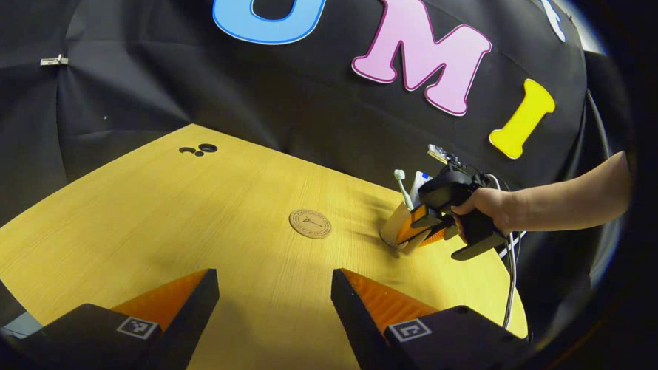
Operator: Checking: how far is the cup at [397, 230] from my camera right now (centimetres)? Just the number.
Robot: 48.4
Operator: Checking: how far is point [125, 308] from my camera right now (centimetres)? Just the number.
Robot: 6.9
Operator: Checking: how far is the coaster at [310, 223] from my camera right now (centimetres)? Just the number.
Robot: 47.0
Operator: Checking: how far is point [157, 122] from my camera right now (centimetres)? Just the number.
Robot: 53.4
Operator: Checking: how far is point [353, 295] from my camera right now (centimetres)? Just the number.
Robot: 12.4
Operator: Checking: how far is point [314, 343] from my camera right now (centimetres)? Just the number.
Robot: 24.4
